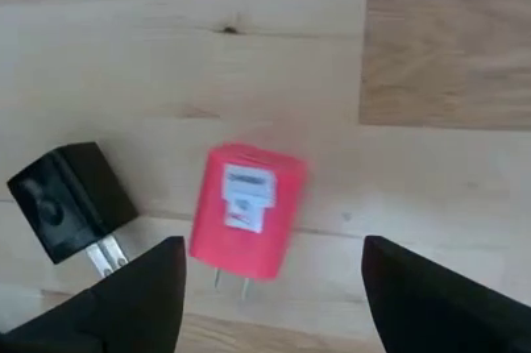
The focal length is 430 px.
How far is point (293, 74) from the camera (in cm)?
15.9
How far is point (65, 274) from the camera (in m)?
0.207
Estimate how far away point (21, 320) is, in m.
0.221
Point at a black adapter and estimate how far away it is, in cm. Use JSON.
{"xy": [67, 191], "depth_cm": 15.9}
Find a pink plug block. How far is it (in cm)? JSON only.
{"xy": [254, 178], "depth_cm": 13.7}
